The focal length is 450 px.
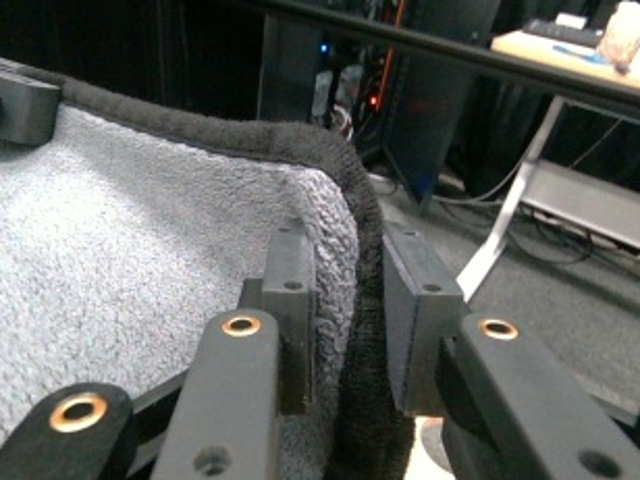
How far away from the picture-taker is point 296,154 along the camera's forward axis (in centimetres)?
12.2

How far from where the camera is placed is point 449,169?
1.976m

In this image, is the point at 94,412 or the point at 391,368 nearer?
the point at 94,412

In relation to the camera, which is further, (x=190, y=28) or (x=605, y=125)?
(x=605, y=125)

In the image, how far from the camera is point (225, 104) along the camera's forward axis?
1532mm

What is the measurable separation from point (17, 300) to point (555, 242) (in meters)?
1.878

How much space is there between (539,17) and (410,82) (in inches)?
18.72

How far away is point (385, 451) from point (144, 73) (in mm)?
1492

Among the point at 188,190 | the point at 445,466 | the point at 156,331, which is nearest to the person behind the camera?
the point at 156,331

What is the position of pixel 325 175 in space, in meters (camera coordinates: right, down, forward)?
(0.001, -0.016, 0.113)

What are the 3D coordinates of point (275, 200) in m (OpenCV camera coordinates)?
(-0.012, -0.011, 0.121)

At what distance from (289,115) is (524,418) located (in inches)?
60.17

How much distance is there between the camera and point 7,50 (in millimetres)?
1052

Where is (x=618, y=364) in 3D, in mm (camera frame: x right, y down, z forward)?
(818, 343, 1253)

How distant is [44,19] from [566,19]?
4.445 ft

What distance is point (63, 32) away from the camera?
3.706ft

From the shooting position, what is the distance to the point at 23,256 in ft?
0.407

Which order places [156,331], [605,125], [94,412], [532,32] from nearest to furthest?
[94,412] < [156,331] < [532,32] < [605,125]

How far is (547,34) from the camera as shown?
3.467ft

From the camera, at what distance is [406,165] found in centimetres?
171.4

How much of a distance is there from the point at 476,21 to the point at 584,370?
99.8 cm

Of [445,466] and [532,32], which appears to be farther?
[532,32]

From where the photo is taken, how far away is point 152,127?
156 millimetres
